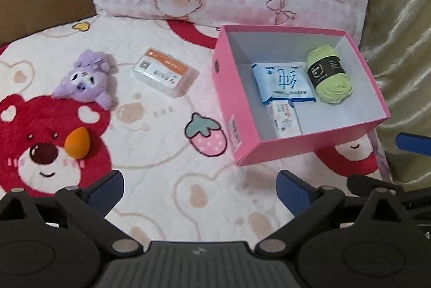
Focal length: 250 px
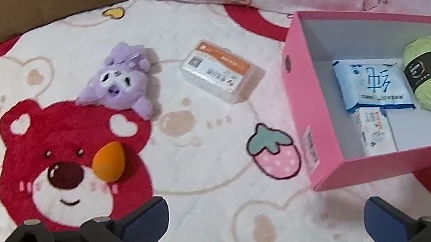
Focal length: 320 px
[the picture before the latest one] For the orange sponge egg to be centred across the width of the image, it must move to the right.
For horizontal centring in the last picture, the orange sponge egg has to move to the right.
